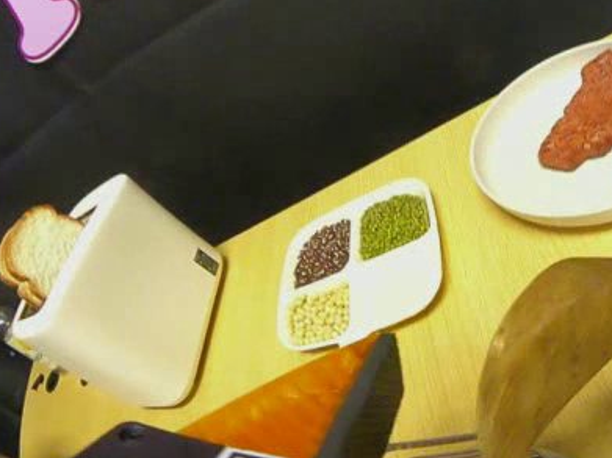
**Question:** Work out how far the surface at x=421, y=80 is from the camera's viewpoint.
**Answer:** Somewhere near 565 millimetres.

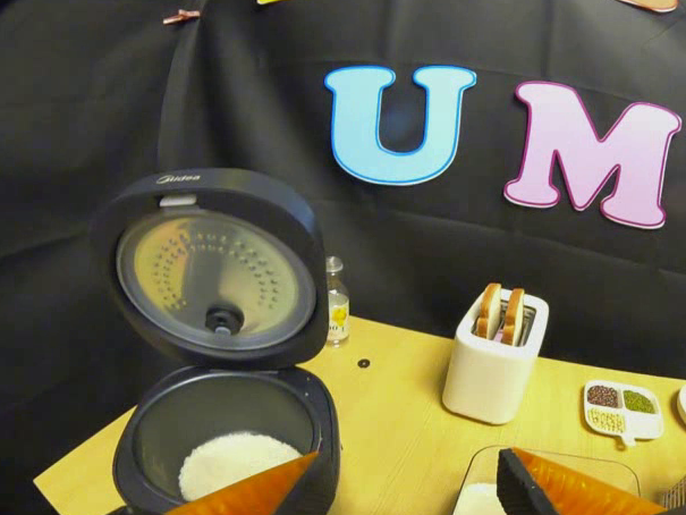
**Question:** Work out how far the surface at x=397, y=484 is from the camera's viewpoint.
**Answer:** Somewhere near 384 millimetres.

